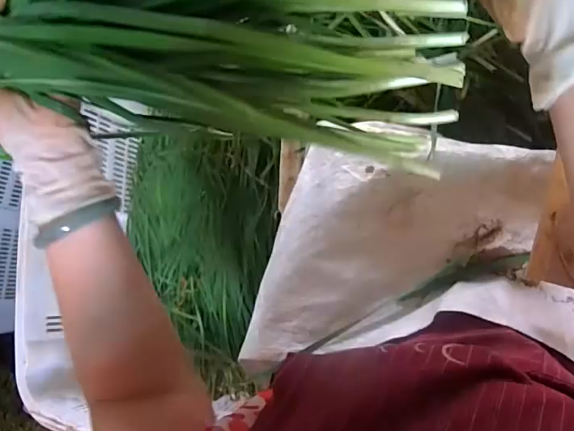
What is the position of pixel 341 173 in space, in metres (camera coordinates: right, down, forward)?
(0.051, -0.038, 0.459)

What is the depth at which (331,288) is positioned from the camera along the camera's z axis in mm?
441

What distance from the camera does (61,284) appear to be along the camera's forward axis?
30.5cm

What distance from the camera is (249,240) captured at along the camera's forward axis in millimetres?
790

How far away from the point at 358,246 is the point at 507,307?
0.469 ft

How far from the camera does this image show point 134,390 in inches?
12.31

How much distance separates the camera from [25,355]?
700 mm

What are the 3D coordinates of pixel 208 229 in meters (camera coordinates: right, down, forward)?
(-0.132, 0.025, 0.834)

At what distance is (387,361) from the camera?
280 millimetres

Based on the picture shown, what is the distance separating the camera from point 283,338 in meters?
0.437

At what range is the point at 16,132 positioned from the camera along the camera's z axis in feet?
0.933

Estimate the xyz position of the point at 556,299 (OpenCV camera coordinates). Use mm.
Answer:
(222, 77, 371)

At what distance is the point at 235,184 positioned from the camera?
80.2 cm
